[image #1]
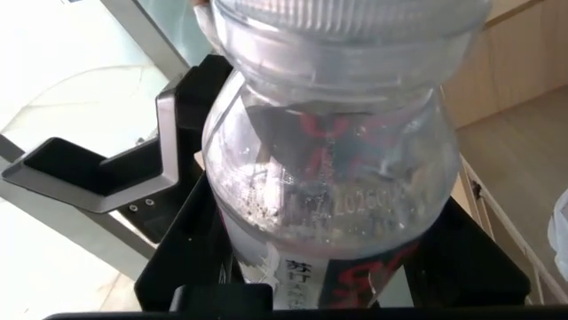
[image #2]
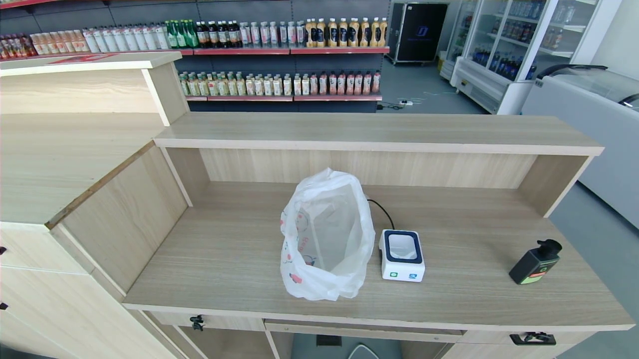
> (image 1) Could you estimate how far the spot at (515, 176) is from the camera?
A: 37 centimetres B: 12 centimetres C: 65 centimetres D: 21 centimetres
C
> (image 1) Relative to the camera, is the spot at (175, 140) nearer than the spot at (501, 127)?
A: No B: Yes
B
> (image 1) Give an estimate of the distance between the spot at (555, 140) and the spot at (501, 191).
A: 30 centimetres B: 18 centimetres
B
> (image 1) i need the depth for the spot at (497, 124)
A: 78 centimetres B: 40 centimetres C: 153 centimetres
A
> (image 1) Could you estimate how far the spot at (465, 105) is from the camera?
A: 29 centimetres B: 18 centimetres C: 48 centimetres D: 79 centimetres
D
